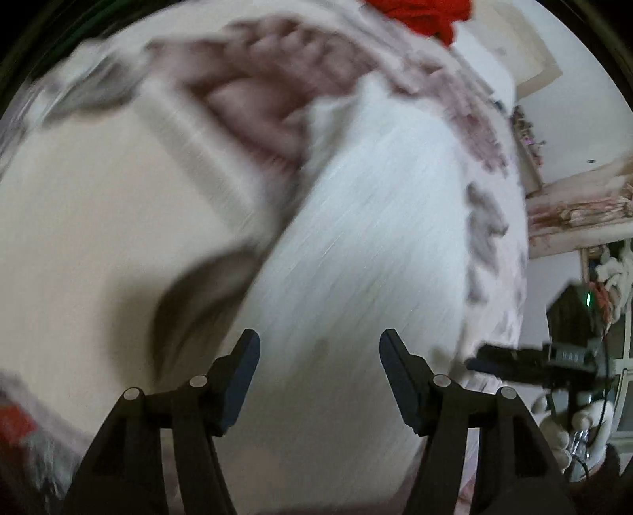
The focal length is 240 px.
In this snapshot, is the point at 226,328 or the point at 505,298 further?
the point at 505,298

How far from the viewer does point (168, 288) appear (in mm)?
163

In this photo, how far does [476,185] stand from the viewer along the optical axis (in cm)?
42.5

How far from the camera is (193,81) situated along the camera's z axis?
179 mm

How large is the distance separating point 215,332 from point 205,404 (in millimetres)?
119

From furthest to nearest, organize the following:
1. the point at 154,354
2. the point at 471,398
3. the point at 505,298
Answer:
the point at 505,298 > the point at 154,354 > the point at 471,398

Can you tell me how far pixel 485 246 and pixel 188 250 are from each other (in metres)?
0.50

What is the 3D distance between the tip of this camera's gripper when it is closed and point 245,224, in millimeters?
116

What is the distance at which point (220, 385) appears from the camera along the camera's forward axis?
0.239 ft

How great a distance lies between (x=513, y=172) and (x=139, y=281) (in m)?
1.04

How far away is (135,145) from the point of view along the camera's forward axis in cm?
15.3

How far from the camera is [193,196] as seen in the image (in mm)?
178

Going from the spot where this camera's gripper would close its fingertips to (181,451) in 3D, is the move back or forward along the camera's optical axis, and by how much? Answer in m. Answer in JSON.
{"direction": "back", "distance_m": 0.087}

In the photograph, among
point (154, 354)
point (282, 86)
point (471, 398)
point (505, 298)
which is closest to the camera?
point (471, 398)

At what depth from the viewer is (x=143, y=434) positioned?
4.7 cm

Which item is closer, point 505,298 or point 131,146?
point 131,146

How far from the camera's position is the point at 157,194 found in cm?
16.4

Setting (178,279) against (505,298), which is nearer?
(178,279)

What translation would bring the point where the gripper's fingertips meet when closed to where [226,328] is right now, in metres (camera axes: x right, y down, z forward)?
(-0.073, 0.011, 0.052)

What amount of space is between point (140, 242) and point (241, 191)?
97mm

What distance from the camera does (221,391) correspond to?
70 millimetres

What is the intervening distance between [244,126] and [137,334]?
210 mm

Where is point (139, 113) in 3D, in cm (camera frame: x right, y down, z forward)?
(-17.7, -15.7, 15.3)

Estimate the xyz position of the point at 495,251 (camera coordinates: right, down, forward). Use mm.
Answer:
(383, -44, 427)

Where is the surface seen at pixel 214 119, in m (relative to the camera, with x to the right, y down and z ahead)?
(-0.101, -0.149, 0.189)

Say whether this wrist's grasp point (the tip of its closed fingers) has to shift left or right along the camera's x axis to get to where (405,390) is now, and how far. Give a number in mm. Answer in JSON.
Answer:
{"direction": "right", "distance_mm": 33}
